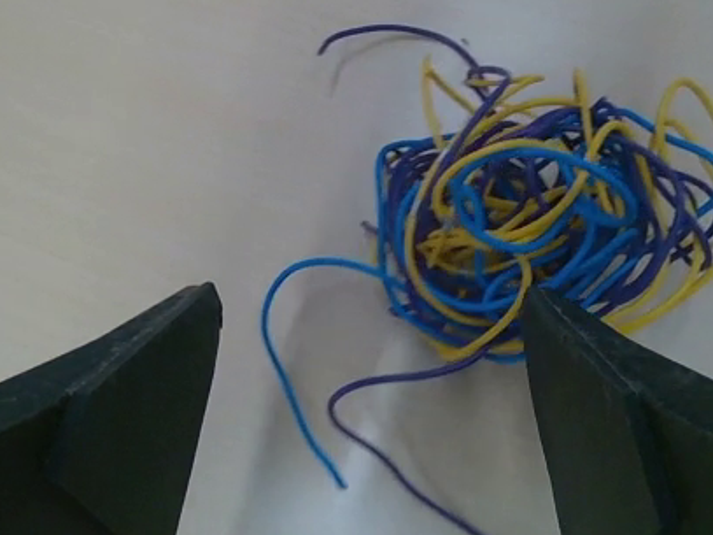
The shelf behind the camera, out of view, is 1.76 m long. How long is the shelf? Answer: 1.76 m
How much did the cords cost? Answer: Can't tell from the photo.
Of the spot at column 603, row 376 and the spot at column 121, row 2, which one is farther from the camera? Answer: The spot at column 121, row 2 is further away.
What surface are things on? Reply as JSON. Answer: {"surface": "plain, pale, light-colored surface"}
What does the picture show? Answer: A tangled pile of blue, purple and yellow wires or cords lies on a pale surface, with two dark gripper fingers in the foreground.
